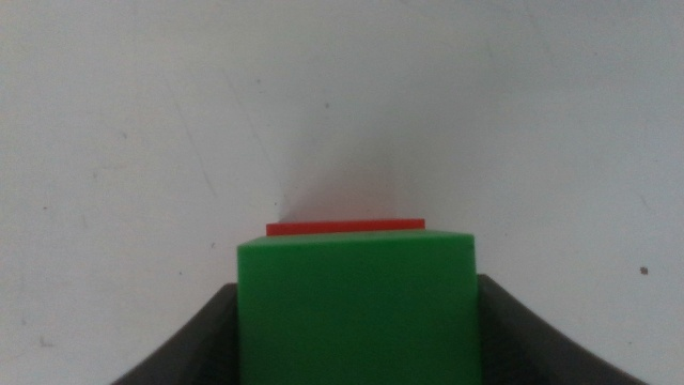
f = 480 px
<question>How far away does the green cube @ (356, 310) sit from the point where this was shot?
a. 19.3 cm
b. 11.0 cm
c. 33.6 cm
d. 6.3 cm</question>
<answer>b</answer>
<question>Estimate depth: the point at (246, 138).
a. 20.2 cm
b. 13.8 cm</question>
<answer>a</answer>
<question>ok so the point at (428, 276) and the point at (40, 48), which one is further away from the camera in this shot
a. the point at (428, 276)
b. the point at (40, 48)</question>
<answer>b</answer>
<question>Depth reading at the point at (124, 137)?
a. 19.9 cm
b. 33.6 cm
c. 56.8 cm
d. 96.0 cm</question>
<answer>a</answer>
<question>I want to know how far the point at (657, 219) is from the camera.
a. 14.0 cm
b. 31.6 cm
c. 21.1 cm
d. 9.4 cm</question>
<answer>c</answer>
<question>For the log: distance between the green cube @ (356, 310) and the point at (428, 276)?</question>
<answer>1.8 cm</answer>
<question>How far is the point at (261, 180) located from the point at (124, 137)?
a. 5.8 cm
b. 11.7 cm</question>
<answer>a</answer>
